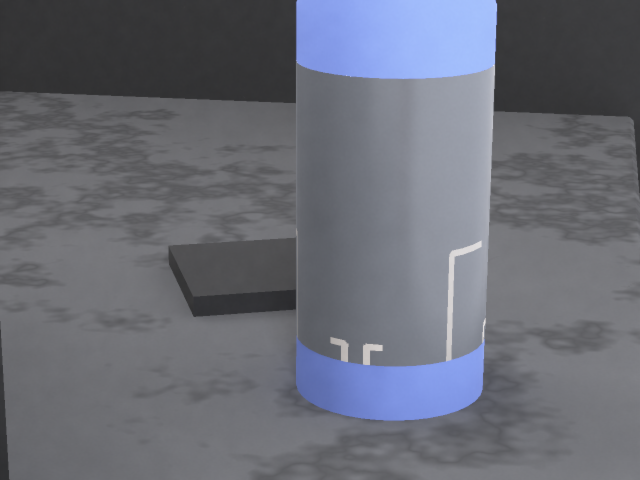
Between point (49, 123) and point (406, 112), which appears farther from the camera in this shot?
point (49, 123)

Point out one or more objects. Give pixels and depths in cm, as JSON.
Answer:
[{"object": "tile", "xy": [236, 276], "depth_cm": 49.7}]

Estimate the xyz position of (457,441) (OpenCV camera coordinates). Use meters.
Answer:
(0.035, 0.051, 0.391)

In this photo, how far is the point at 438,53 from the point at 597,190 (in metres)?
0.266

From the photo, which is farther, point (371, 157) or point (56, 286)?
point (56, 286)

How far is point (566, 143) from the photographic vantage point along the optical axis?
709mm

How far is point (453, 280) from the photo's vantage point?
39.7 cm

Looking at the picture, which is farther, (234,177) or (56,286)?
(234,177)

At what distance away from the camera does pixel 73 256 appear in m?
0.539

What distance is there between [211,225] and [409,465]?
0.715 ft

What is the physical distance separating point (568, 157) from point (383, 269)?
1.014ft

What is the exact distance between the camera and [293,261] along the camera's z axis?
1.683 feet

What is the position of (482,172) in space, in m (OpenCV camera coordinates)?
(0.041, -0.017, 0.397)

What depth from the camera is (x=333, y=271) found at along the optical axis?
39.7cm

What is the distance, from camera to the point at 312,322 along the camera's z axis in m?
0.407

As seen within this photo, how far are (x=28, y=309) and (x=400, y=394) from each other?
0.141 m

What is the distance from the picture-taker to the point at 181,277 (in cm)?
50.2

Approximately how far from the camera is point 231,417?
0.405m
